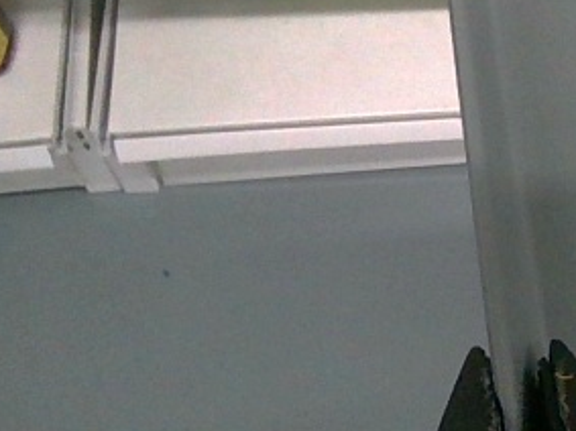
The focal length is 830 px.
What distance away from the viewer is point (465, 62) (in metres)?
0.119

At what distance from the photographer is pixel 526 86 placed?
12.0 centimetres

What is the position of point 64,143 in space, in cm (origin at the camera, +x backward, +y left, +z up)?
(-91.3, 23.0, 7.7)

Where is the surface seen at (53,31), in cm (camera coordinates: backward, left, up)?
(-95.9, 25.3, 20.5)

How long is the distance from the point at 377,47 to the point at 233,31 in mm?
163

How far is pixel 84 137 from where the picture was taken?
928 millimetres

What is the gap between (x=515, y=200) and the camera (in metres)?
0.111

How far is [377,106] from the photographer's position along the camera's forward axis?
2.909 feet

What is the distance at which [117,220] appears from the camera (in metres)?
1.051

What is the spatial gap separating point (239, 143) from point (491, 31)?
779mm

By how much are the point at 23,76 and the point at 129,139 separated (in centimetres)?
13.8

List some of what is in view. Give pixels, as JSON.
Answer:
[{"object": "grey floor", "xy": [121, 419]}]

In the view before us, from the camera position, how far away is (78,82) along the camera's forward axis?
938mm

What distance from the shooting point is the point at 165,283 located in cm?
100.7
